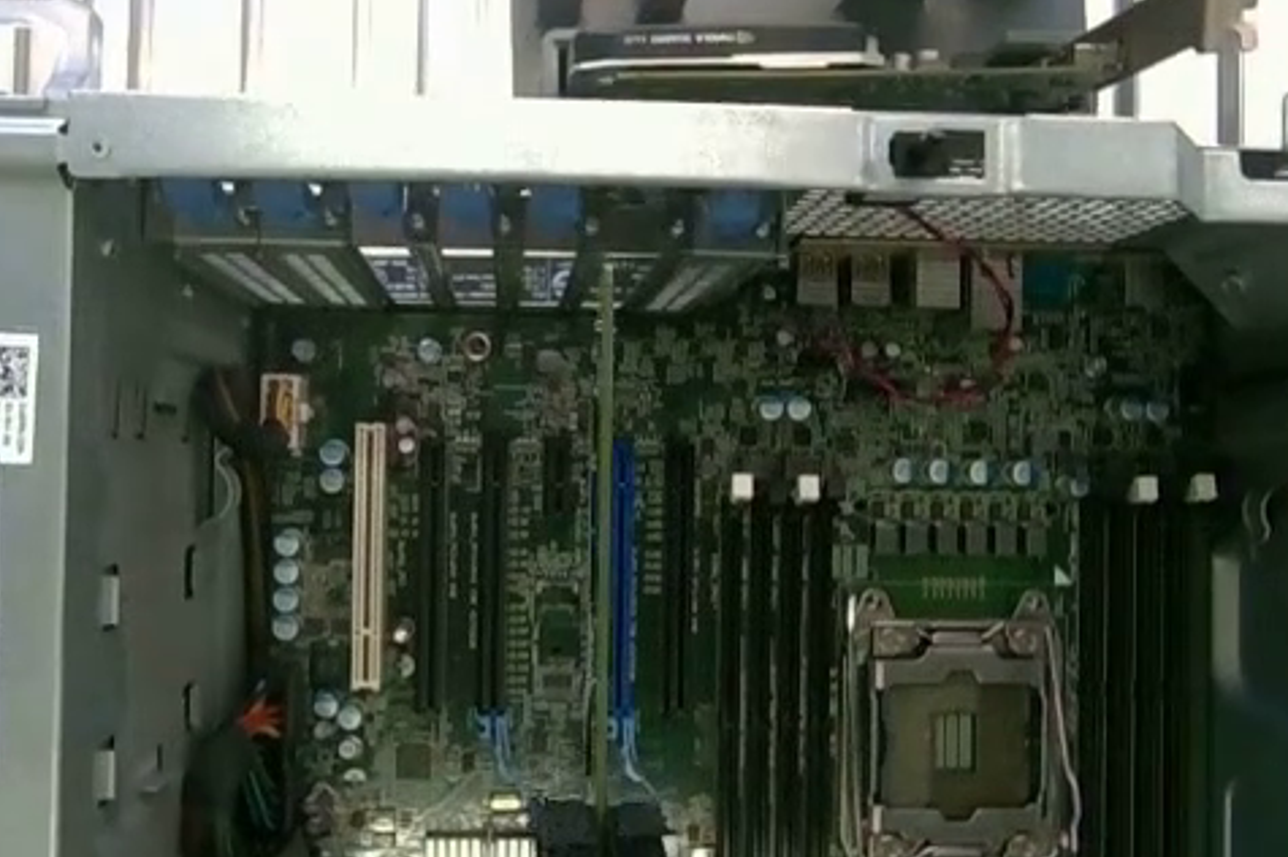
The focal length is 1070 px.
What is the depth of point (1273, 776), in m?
0.339
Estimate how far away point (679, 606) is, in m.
0.355
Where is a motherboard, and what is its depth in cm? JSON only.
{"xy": [847, 611], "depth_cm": 35.8}
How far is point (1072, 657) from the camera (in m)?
0.364
